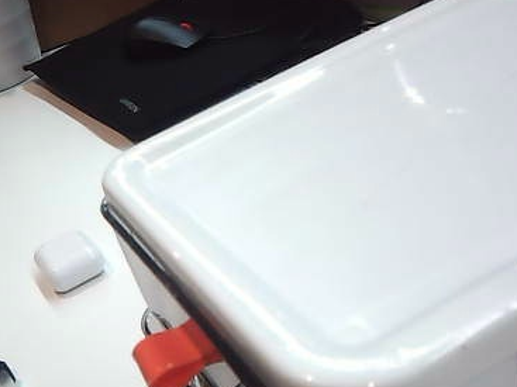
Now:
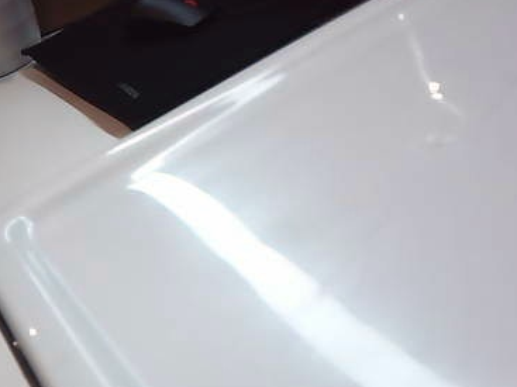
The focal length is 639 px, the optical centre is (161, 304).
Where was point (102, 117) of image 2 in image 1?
[101, 129]
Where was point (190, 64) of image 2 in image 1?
[186, 81]
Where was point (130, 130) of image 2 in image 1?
[130, 141]
